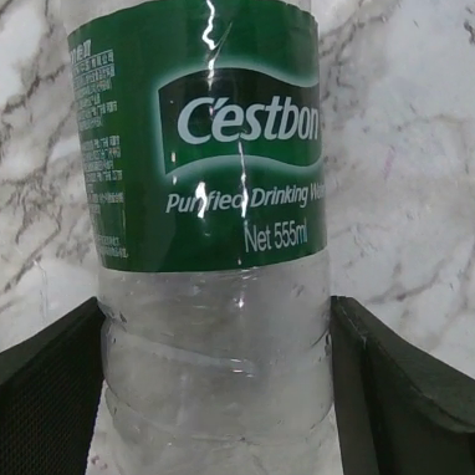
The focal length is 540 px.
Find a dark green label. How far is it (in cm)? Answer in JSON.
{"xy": [194, 66], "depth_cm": 10.6}
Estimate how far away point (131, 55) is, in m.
0.109
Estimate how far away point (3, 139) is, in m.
0.171
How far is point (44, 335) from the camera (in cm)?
11.3
